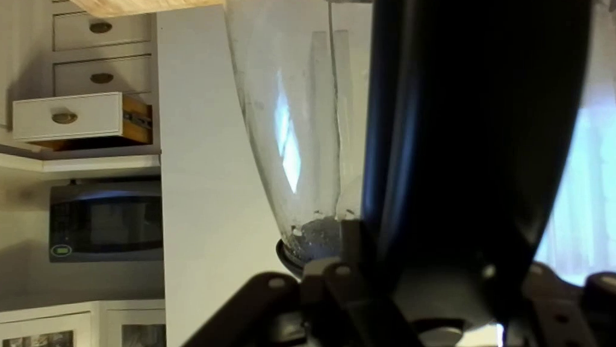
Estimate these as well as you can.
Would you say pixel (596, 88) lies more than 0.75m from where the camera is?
Yes
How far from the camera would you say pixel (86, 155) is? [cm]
129.7cm
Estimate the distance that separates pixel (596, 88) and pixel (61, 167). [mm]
1957mm
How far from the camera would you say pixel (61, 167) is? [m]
1.311m
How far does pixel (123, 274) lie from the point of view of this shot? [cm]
166.7cm
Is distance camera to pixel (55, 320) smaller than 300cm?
Yes
